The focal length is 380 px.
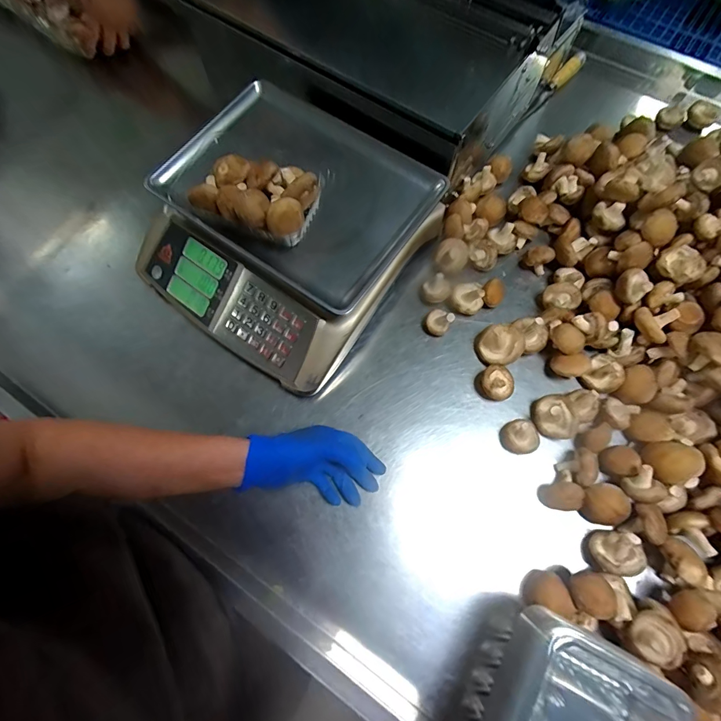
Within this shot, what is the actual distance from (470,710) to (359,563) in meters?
0.192

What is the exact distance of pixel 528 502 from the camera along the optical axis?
49.1 centimetres

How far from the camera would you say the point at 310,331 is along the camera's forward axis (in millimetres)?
483

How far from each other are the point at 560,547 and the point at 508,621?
0.110 metres

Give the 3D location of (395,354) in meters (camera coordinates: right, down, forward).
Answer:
(0.051, -0.008, 0.549)

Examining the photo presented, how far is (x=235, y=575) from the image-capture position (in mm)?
462

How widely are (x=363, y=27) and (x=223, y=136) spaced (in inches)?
12.24

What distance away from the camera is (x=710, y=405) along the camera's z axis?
0.484 metres

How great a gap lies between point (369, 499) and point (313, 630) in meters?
0.161

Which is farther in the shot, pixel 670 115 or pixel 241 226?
pixel 670 115

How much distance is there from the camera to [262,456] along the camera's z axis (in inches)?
16.29

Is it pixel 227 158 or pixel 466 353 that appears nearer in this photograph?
pixel 227 158

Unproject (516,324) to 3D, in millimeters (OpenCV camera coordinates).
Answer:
(221, -51, 538)

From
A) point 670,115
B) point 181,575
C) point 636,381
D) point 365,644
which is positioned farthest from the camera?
point 670,115

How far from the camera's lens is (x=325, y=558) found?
0.467m

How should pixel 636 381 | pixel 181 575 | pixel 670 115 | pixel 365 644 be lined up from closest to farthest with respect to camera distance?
pixel 181 575 < pixel 365 644 < pixel 636 381 < pixel 670 115

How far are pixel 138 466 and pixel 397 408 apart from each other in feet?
1.017

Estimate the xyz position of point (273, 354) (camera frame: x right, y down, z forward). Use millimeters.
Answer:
(-116, -8, 508)

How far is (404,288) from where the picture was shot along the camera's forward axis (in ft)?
1.947

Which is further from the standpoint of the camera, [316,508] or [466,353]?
[466,353]

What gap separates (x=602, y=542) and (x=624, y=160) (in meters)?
0.579

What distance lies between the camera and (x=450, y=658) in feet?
1.428

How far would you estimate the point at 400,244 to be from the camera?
1.581 feet
